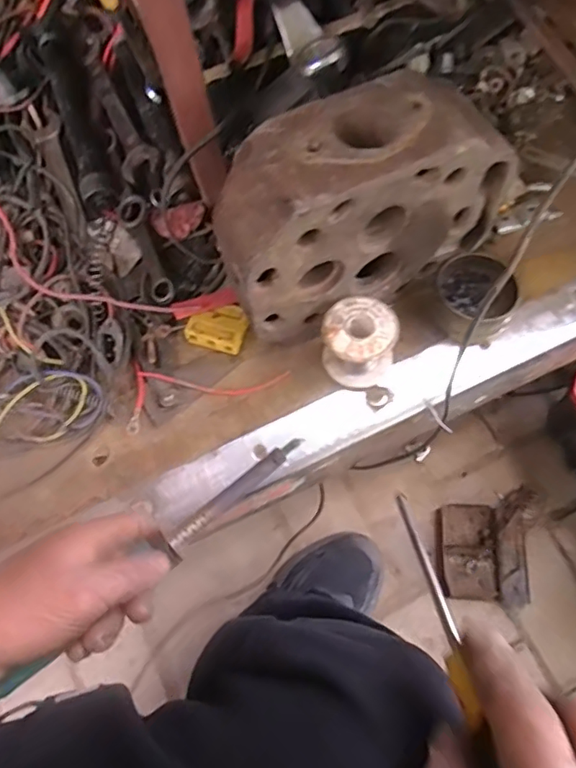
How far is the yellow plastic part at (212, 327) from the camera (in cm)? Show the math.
Edges: (183, 330), (247, 330)
Physical size ≈ 5.3 cm
Size in the image = 247 − 183 = 64 px
Focal length ≈ 550 px
Depth = focal length × physical size / size in the image = 550 × 5.3 / 64 = 45.5 cm
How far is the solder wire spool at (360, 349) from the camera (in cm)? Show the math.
Edges: (360, 297), (360, 390)
Physical size ≈ 7.3 cm
Size in the image = 390 − 297 = 93 px
Depth = focal length × physical size / size in the image = 550 × 7.3 / 93 = 43.2 cm
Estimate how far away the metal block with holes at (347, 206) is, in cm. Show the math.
Edges: (226, 272), (509, 143)
Physical size ≈ 22.5 cm
Size in the image = √((509 − 226)² + (272 − 143)²) = 311 px
Depth = focal length × physical size / size in the image = 550 × 22.5 / 311 = 39.8 cm
